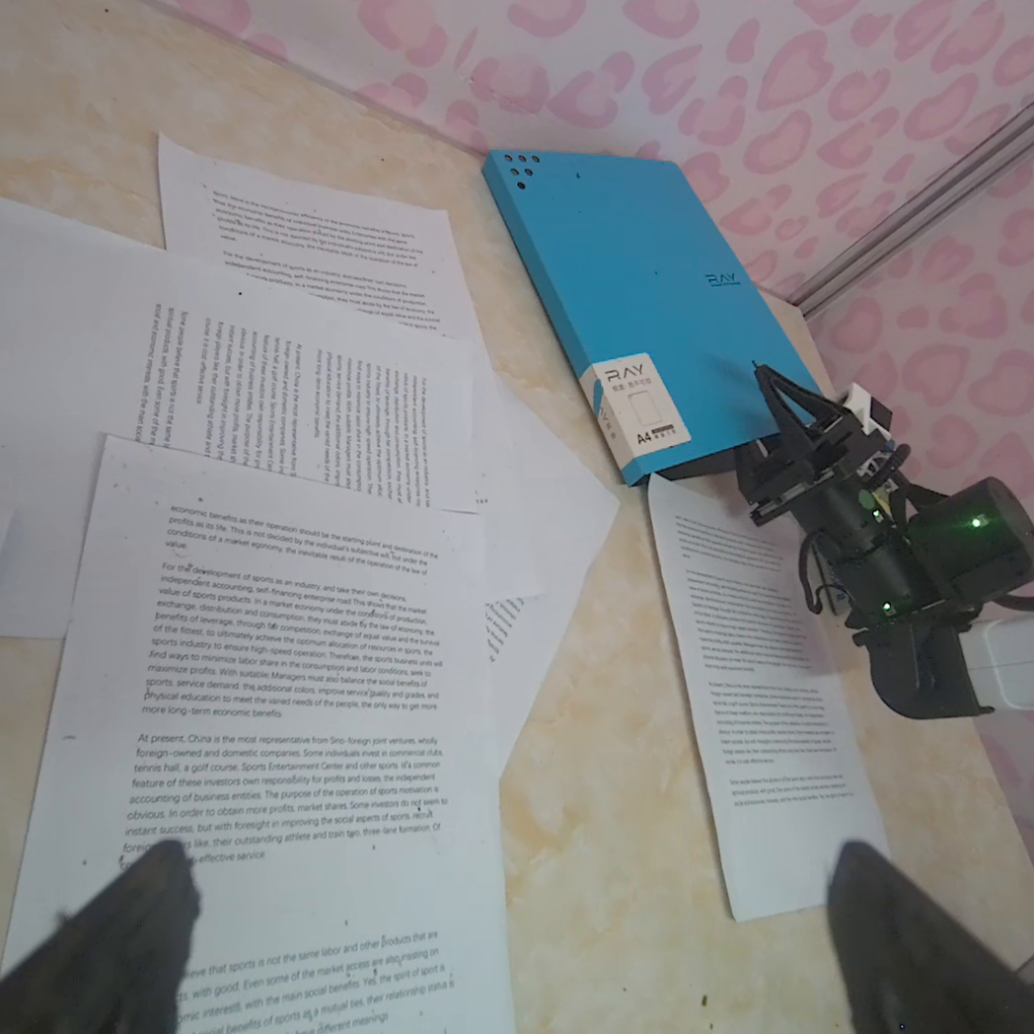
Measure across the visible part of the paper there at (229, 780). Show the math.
Actual size ~ 20.8 cm
Edge pixels: (47, 745), (499, 832)
Apparent size = sqrt((499 - 47)**2 + (832 - 745)**2) = 460 px
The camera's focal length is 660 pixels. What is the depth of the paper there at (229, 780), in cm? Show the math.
Distance from the camera = focal length * actual size / apparent size = 660 * 20.8 / 460 = 29.8 cm
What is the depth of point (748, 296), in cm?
64.1
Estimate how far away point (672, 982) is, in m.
0.369
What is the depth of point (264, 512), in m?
0.344
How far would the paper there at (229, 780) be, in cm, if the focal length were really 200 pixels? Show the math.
Distance from the camera = focal length * actual size / apparent size = 200 * 20.8 / 460 = 9.0 cm
